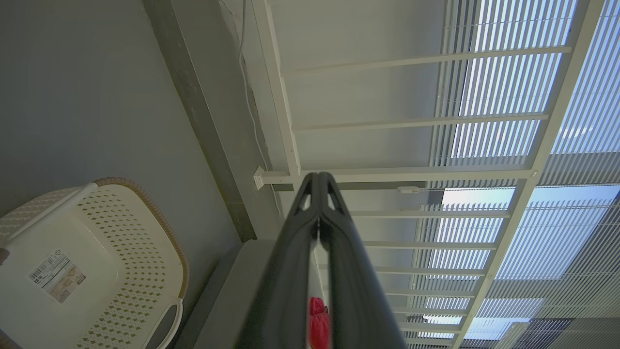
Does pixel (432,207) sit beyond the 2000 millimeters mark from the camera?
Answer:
no
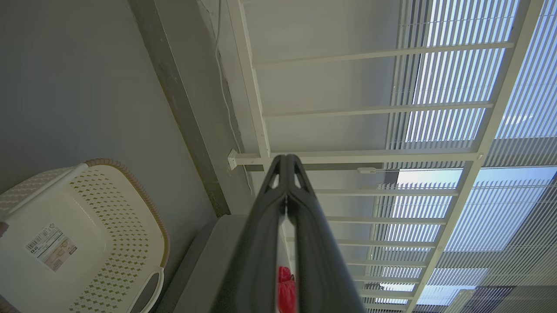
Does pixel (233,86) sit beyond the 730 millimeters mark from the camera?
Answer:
yes
